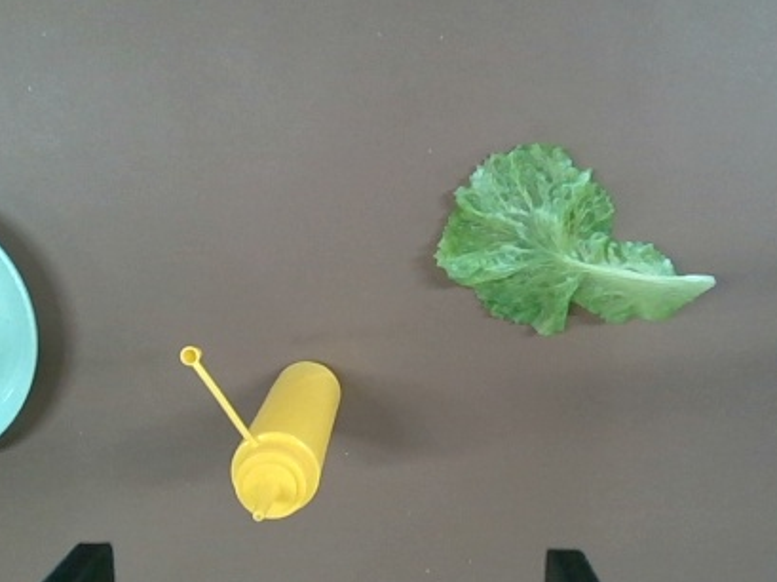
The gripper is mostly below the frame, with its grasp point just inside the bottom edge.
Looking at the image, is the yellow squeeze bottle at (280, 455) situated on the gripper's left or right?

left

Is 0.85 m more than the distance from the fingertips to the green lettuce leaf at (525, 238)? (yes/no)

Yes

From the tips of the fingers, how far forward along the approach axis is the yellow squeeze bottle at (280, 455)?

Close to 0.212 m.

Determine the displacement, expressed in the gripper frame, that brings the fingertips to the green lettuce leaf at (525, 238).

Shift 0.107 m right, 0.061 m up and 0.330 m forward.

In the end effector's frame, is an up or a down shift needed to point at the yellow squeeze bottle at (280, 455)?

Move the gripper down.

